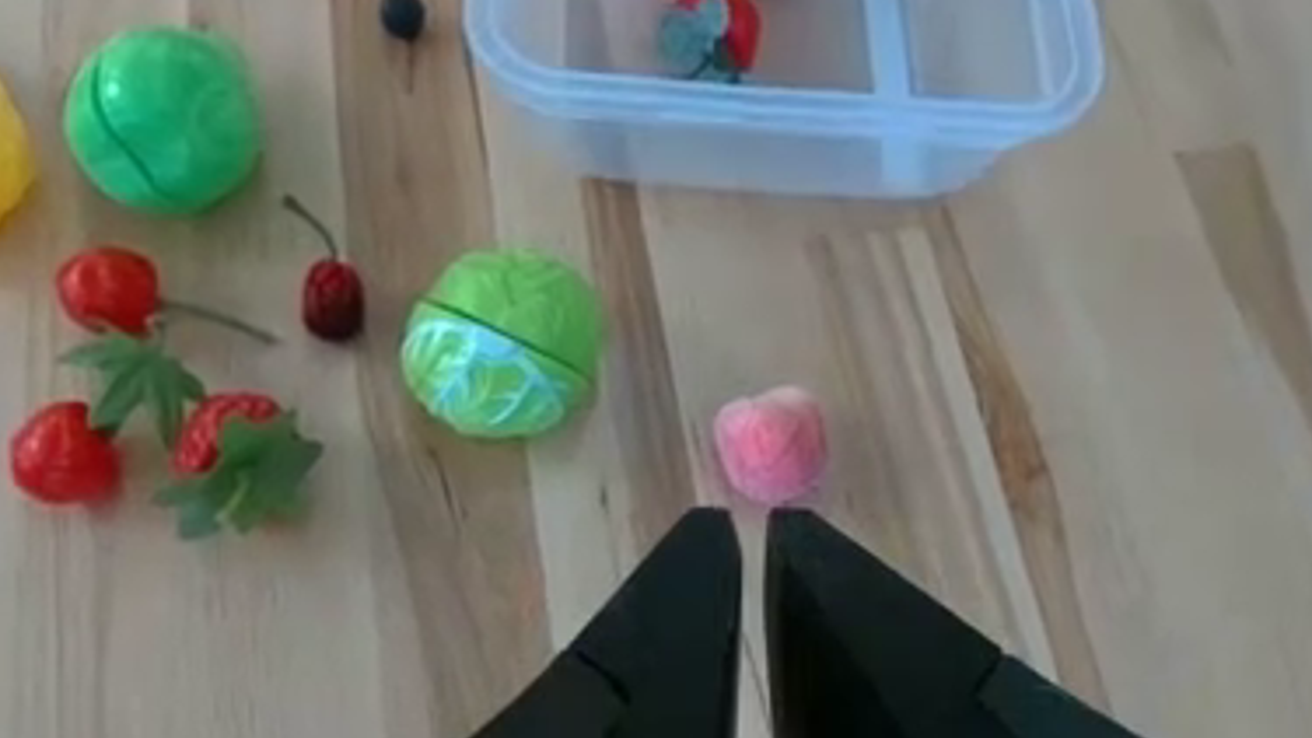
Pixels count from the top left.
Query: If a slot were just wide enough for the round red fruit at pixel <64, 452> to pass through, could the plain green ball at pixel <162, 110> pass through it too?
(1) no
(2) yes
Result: (1)
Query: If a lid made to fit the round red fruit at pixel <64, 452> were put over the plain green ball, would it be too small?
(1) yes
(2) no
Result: (1)
